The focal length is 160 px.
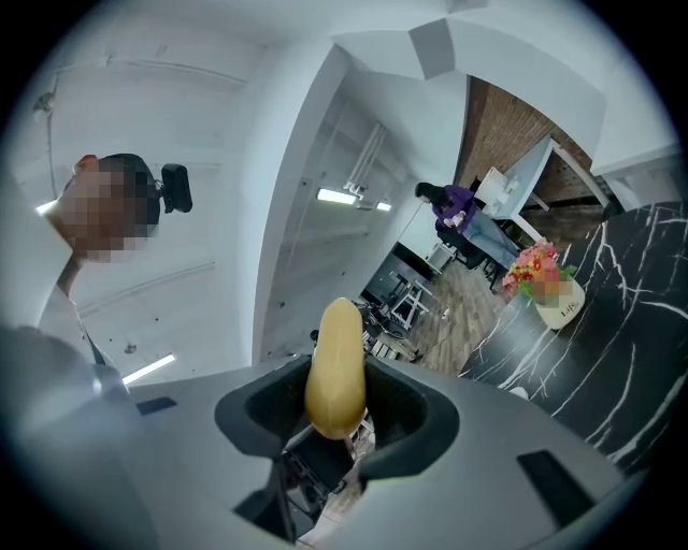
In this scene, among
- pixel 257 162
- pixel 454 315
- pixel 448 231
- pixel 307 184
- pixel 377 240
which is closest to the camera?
pixel 257 162

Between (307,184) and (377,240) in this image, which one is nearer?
(307,184)

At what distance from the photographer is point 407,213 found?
533.9cm

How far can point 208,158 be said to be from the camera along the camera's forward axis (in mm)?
1179

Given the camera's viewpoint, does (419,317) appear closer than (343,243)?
Yes

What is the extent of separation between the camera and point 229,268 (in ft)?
6.34

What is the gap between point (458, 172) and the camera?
2419mm

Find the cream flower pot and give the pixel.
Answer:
[561,306]

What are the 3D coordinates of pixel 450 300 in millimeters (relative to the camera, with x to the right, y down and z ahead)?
(2196, 464, 2895)

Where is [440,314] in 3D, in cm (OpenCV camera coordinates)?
(198.2, 74.6, 293.9)

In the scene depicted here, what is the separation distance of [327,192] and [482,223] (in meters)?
2.21

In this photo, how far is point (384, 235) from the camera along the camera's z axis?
590.9 centimetres

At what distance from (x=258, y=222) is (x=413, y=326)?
427.1 centimetres

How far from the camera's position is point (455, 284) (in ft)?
10.70

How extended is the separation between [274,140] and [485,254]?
7.626ft

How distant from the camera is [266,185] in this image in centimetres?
106.5

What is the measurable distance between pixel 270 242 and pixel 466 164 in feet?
10.47

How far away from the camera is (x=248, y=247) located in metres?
1.46
